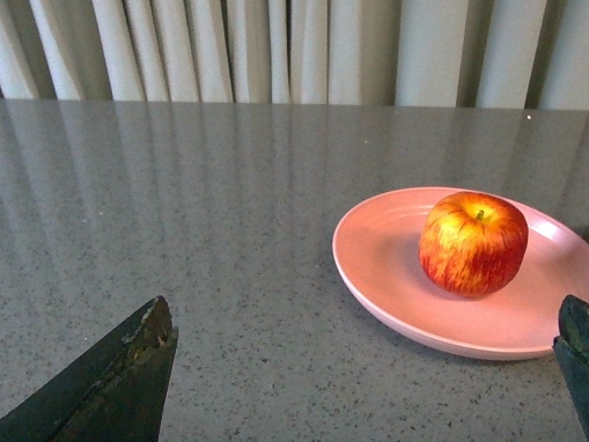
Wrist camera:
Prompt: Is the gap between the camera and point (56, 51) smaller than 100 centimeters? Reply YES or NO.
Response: YES

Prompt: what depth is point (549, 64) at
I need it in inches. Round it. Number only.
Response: 27

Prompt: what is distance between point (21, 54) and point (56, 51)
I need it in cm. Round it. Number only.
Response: 6

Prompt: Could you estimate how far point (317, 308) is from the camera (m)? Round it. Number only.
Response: 0.32

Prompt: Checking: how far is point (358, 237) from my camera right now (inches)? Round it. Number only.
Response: 15

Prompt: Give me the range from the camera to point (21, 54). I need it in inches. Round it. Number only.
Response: 28

